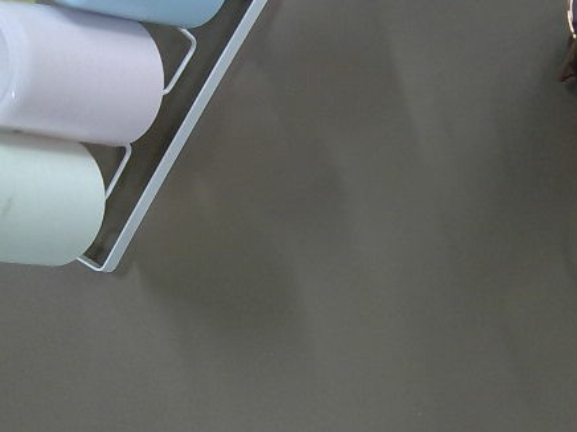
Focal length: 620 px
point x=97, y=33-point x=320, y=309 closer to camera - Point x=97, y=33.
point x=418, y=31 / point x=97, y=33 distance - 203mm.
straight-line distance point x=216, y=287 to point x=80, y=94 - 160mm.
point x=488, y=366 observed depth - 362mm.
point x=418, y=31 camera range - 404mm.
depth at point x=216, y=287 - 415mm.
